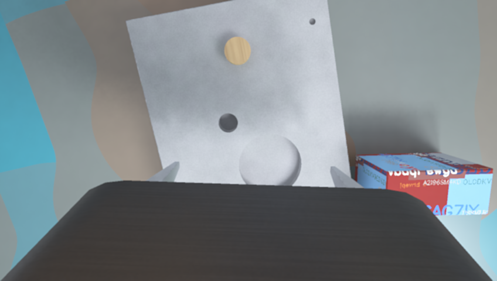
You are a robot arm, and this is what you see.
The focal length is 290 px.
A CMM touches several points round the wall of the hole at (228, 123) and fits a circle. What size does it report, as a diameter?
Approx. 0.5 inches
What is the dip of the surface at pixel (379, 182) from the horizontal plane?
Approx. 90°
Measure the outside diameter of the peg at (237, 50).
Approx. 0.7 inches
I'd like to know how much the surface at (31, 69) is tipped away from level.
Approx. 0°
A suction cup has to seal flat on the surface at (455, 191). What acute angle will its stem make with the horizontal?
Approx. 90°
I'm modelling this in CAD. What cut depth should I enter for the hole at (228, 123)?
Approx. 0.5 inches
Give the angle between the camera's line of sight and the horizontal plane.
Approx. 80°
